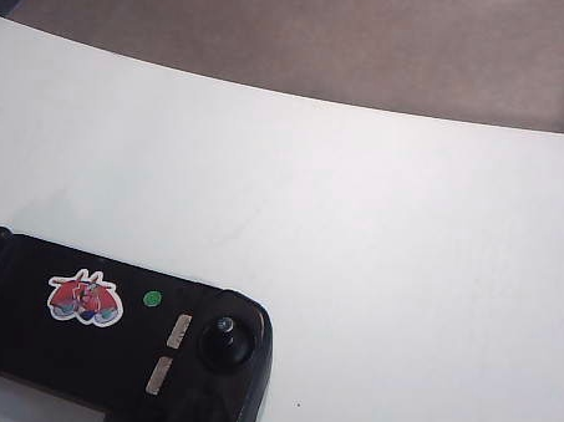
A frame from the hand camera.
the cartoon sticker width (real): 2.8 cm
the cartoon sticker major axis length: 4.2 cm
